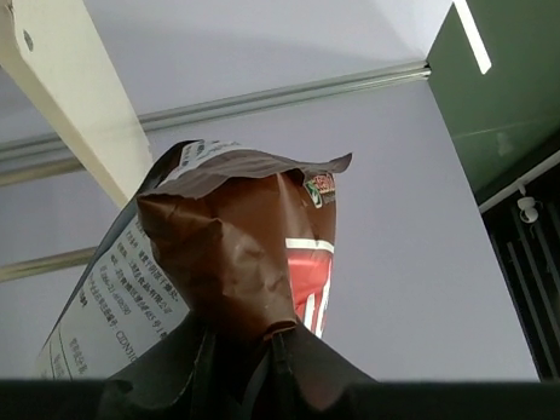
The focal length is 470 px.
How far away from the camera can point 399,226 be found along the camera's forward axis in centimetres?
91.2

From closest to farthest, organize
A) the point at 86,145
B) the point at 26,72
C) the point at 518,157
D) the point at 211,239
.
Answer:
the point at 211,239, the point at 26,72, the point at 86,145, the point at 518,157

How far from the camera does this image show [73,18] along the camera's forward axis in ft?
1.431

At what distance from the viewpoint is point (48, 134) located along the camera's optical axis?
3.017 feet

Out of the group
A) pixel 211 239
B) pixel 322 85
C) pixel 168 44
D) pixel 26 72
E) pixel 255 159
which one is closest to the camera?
pixel 211 239

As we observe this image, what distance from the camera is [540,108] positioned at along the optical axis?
78.90 inches

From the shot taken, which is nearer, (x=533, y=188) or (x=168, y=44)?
(x=168, y=44)

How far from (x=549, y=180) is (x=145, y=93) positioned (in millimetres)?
2158

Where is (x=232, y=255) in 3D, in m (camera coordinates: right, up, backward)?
(-0.010, -0.010, -0.098)

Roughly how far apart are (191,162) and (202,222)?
0.030 m

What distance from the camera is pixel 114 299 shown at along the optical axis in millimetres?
137

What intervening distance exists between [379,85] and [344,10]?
22.6cm

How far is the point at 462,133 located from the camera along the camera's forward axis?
6.867ft

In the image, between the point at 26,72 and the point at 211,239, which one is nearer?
the point at 211,239

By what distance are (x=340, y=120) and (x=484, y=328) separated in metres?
0.484

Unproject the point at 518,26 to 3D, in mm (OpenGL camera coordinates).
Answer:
(723, 558, -1506)

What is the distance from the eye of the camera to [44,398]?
32mm

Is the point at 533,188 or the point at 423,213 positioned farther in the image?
the point at 533,188

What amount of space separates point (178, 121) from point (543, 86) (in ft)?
4.985

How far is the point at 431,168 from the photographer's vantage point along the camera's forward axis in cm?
95.9

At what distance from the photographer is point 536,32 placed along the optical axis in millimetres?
1544

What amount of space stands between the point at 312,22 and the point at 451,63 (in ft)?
3.171

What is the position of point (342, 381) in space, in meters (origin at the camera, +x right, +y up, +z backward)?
(0.011, -0.029, -0.078)
